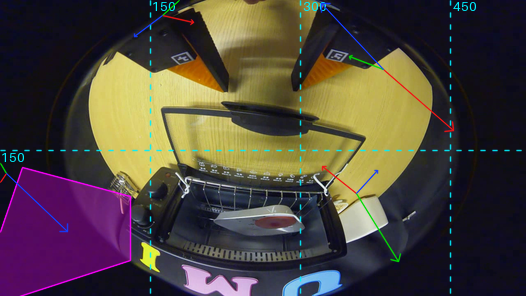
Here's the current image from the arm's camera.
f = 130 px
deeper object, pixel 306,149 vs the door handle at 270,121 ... pixel 306,149
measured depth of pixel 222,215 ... 20 cm
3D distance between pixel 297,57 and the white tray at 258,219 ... 28 cm
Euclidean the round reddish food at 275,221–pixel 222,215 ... 10 cm
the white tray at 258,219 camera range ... 20 cm
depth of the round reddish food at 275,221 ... 20 cm
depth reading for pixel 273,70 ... 14 cm
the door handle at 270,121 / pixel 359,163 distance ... 23 cm
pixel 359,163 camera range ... 22 cm
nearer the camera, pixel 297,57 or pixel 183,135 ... pixel 297,57
